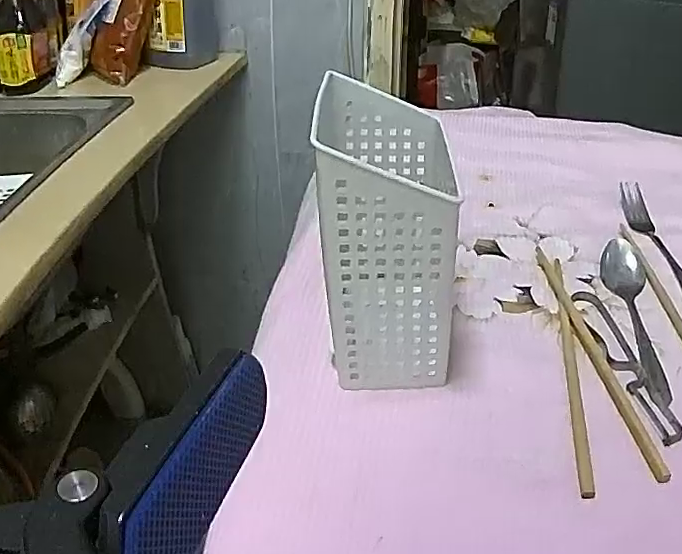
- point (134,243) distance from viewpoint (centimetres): 106
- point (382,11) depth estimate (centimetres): 91
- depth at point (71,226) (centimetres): 55
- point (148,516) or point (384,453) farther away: point (384,453)
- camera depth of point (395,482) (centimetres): 33
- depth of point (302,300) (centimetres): 46
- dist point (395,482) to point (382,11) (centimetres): 79
